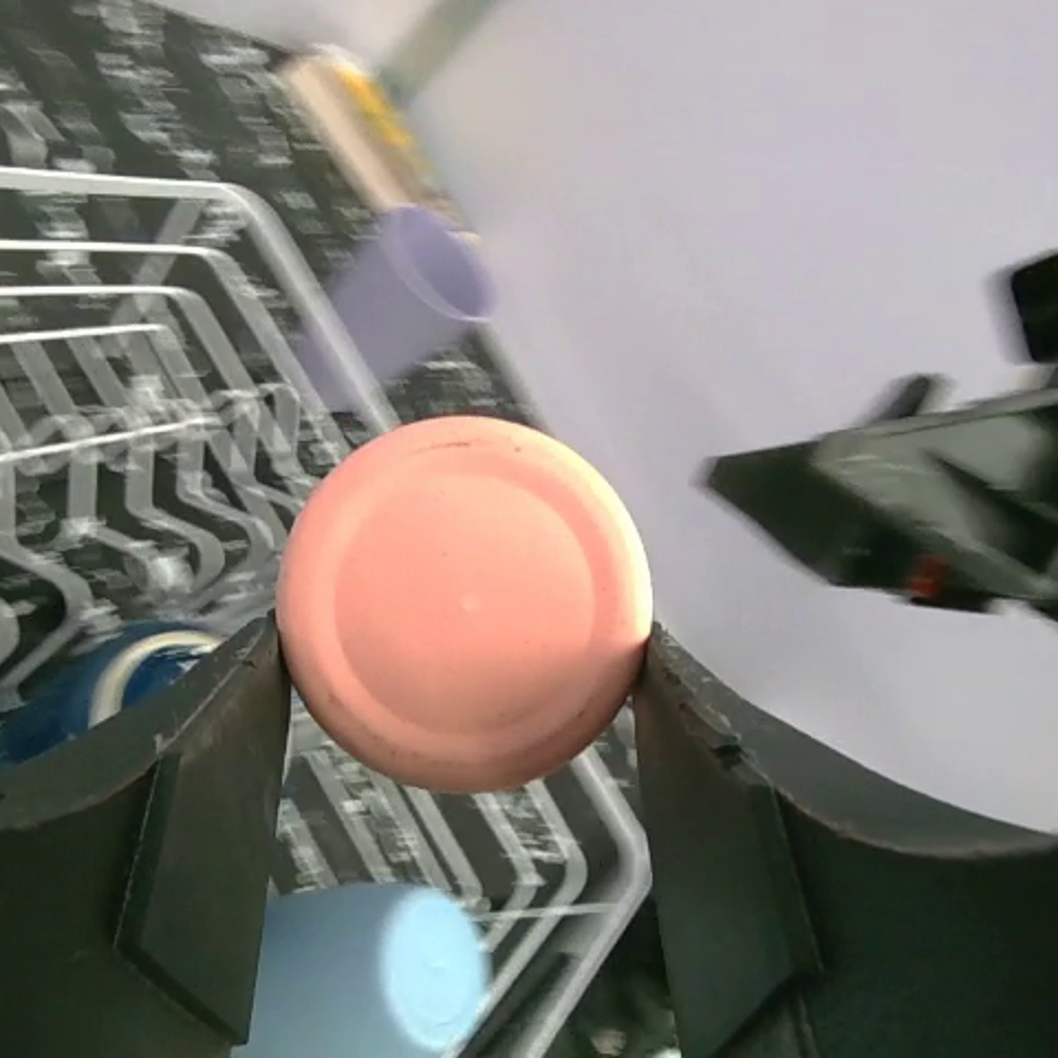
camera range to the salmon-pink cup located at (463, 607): 13.4 cm
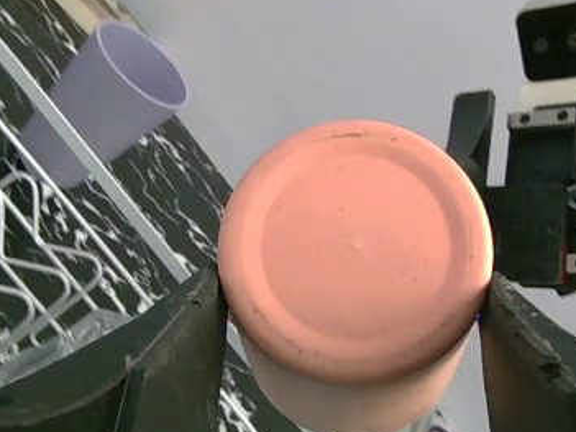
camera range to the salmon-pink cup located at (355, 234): 13.5 cm
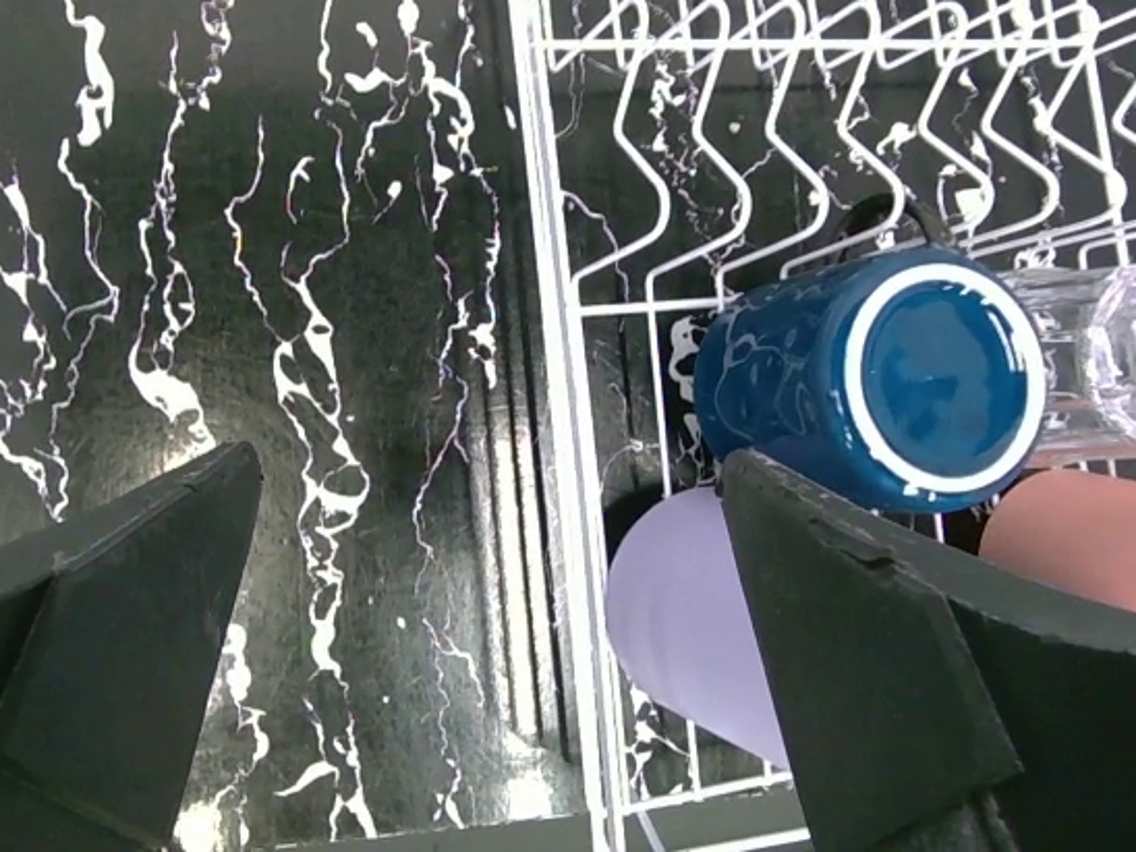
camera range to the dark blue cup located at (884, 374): 24.2 cm
